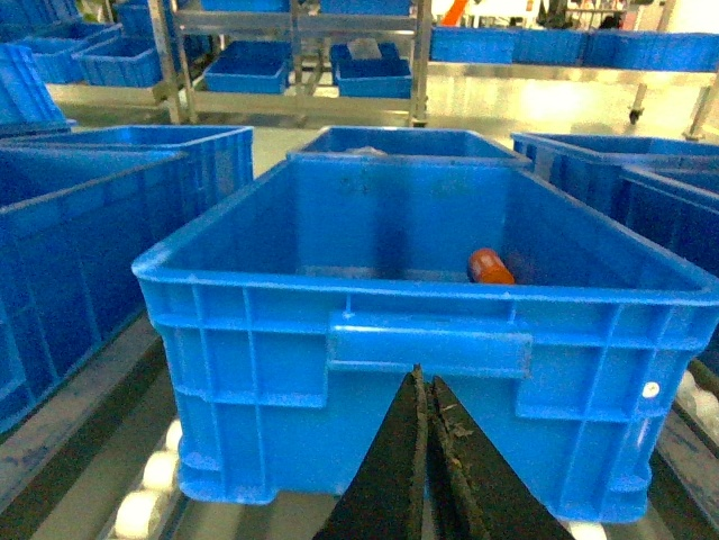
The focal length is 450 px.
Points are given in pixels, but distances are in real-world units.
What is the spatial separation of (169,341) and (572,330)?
219 mm

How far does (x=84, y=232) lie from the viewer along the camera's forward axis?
1.403ft

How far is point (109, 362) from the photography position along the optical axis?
0.40 metres

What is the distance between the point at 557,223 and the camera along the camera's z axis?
44.6 cm

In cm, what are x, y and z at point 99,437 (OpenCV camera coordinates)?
(-20.9, 12.3, 35.2)

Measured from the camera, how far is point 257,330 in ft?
0.78

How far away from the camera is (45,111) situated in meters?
1.00

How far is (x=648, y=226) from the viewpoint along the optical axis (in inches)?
22.42

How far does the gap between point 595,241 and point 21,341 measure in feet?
1.53

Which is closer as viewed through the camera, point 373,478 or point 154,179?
point 373,478

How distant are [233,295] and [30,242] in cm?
24.0

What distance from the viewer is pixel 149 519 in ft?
0.95

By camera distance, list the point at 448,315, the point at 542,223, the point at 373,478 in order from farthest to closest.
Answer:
the point at 542,223
the point at 448,315
the point at 373,478

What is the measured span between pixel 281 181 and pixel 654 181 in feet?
1.51

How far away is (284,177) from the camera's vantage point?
0.56 m

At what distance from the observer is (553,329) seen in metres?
0.24

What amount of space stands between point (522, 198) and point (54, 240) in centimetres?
49.9

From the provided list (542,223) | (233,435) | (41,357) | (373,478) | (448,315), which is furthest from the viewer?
(542,223)

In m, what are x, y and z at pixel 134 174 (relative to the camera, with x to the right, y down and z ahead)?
(-0.268, -0.121, 0.518)

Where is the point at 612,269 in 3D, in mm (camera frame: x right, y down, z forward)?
(185, -8, 339)

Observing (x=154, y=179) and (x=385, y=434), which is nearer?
(x=385, y=434)

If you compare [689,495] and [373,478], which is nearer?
[373,478]

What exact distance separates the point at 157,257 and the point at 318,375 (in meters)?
0.11
